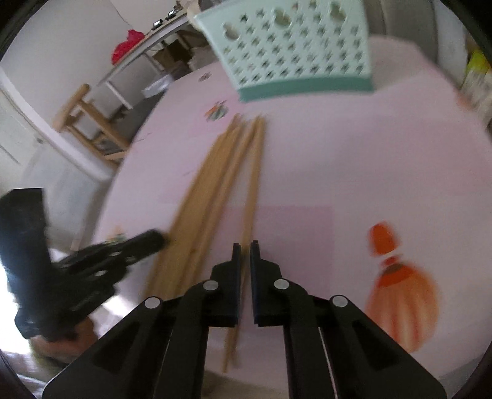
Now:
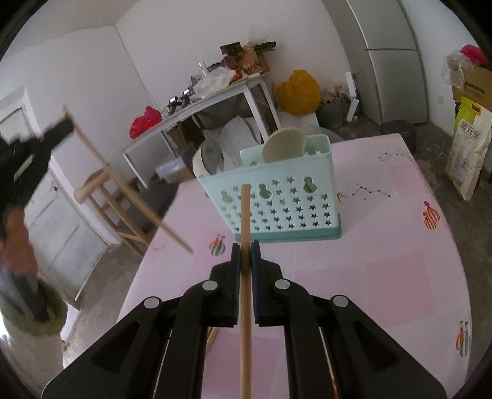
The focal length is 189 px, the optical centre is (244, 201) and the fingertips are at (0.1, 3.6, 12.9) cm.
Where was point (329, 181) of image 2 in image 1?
[361, 9]
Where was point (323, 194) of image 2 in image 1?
[353, 26]
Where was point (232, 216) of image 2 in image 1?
[237, 60]
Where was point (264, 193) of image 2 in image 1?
[281, 20]
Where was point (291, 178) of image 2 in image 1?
[314, 2]
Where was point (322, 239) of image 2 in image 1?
[352, 93]
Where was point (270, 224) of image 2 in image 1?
[286, 67]
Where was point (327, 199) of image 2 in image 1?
[358, 34]
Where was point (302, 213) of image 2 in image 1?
[328, 52]
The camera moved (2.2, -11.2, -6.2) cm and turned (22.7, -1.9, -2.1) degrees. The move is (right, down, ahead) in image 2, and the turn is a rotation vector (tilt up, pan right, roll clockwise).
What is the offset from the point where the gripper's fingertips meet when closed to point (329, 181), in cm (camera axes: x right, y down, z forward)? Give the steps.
In image 1: (361, 9)
Lens distortion: too large to triangulate
Estimated depth ~ 20.6 cm
Right of the camera ~ 10.0 cm
Down from the camera ~ -2.3 cm
Offset = (right, down, depth) - fingertips = (10.0, -2.3, 20.6) - (0.1, 3.6, 12.9) = (9.9, -5.9, 7.7) cm
If I closed now, would that point be between the fingertips? no
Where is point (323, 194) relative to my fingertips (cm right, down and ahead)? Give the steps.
In image 1: (353, 26)
Lens distortion: too large to triangulate
Estimated depth ~ 22.1 cm
Right of the camera ~ 9.8 cm
Down from the camera ~ -0.9 cm
Offset = (right, down, depth) - fingertips = (9.8, -0.9, 22.1) - (0.1, 3.6, 12.9) = (9.7, -4.5, 9.2) cm
If I closed now, would that point be between the fingertips? no
